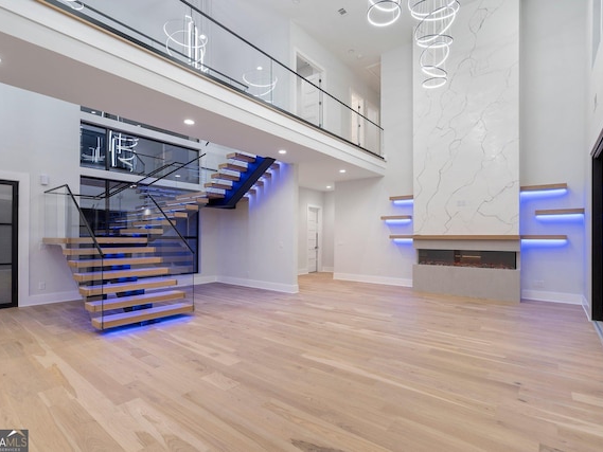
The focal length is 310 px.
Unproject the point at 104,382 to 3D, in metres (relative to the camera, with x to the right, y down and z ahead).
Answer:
(-1.79, 1.42, 2.81)

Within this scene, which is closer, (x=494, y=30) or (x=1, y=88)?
(x=1, y=88)

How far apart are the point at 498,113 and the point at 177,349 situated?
296 inches

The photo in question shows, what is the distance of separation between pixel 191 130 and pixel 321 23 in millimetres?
4959

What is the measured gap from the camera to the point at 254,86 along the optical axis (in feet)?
25.3

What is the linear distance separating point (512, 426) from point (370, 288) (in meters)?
5.61

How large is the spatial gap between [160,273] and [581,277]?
8030mm

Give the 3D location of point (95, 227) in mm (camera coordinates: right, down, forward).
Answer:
(-4136, 22, 6226)

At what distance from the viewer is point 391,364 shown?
3199 millimetres

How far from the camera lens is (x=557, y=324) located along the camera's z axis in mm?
4702

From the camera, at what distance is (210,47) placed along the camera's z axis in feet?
28.1

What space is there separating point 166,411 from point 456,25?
904cm

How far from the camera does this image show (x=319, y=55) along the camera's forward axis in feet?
28.3

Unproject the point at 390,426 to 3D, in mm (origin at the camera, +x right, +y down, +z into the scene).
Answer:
(620, 1398, 2173)

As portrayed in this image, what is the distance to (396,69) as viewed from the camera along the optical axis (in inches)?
341

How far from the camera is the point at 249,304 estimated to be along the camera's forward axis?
6068 mm

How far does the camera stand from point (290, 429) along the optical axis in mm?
2142

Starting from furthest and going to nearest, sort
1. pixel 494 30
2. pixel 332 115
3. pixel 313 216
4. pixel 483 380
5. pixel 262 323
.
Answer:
1. pixel 313 216
2. pixel 332 115
3. pixel 494 30
4. pixel 262 323
5. pixel 483 380

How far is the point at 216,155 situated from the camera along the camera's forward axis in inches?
315

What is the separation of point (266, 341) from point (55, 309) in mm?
4379

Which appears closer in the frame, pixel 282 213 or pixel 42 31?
pixel 42 31

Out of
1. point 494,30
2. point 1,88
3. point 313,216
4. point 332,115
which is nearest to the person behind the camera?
point 1,88
